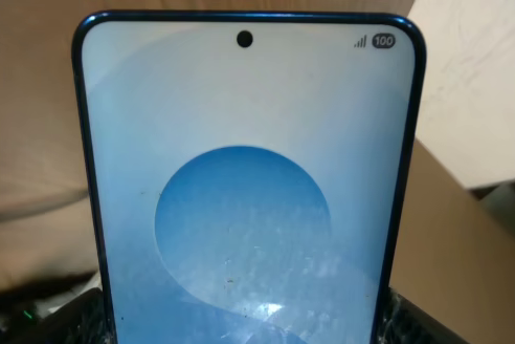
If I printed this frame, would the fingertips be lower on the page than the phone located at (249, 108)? yes
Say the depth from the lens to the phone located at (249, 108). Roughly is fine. 7 cm
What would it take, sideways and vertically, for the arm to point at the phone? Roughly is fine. right 0 cm / up 6 cm
